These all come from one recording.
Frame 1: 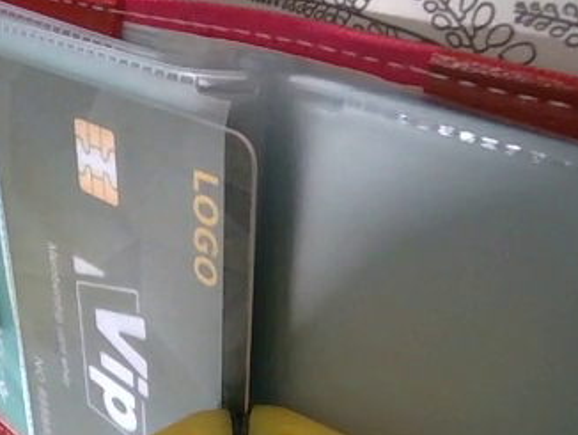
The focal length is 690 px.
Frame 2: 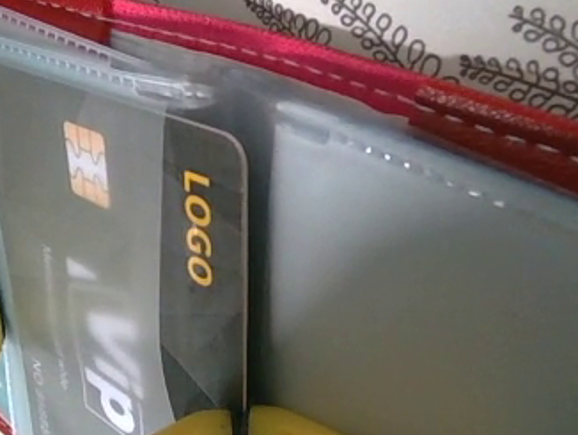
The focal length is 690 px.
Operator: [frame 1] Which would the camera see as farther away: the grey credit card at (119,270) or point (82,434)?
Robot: point (82,434)
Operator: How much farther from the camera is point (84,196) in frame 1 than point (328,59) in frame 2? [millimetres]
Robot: 21 millimeters
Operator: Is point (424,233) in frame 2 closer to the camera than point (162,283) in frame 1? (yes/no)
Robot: yes
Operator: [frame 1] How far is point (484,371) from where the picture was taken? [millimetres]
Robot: about 75 millimeters
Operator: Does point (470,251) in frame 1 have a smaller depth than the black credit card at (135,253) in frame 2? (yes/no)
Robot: yes
